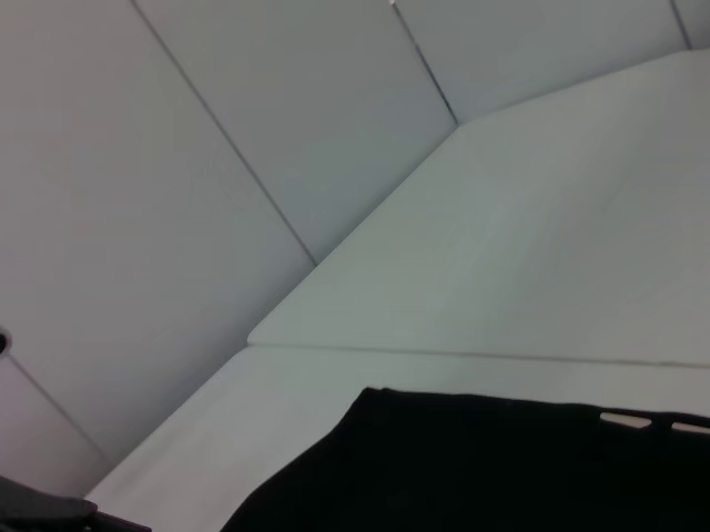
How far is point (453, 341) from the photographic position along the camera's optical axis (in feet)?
2.003

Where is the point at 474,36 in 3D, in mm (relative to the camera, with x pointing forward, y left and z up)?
(1048, -174, 360)

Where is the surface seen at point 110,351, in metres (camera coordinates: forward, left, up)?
(0.854, 0.317, -0.105)

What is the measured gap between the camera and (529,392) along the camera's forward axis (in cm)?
49.4

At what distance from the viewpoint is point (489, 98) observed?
3.653ft

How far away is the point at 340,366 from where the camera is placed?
27.31 inches

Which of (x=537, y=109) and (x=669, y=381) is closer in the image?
(x=669, y=381)

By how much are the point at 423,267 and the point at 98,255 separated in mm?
404

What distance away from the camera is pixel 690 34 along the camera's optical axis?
871 millimetres

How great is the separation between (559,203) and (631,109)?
0.665 ft

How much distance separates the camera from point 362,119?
1068 mm

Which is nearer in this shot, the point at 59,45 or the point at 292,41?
the point at 59,45

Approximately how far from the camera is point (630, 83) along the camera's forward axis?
90.5 centimetres

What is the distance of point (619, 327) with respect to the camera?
502 millimetres

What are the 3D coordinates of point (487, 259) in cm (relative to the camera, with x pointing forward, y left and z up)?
(70.9, -13.2, 0.9)

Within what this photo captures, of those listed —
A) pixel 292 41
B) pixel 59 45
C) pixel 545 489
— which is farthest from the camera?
pixel 292 41

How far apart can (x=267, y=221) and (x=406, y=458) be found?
1.789 feet

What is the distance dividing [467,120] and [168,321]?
61.6 centimetres

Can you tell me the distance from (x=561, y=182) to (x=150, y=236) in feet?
1.698

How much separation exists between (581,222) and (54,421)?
0.650 meters

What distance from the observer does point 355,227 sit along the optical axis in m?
1.067

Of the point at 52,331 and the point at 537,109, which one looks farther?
the point at 537,109

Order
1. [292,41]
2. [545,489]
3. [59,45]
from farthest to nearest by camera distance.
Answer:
[292,41] → [59,45] → [545,489]
